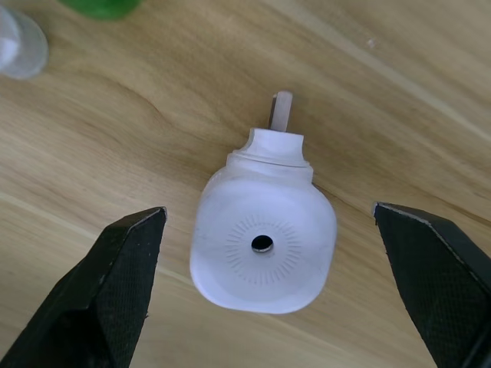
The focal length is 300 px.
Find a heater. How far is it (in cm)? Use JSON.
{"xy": [262, 243], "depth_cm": 11.2}
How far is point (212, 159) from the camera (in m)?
0.142
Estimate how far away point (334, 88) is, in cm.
13.8
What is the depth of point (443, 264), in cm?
6.8
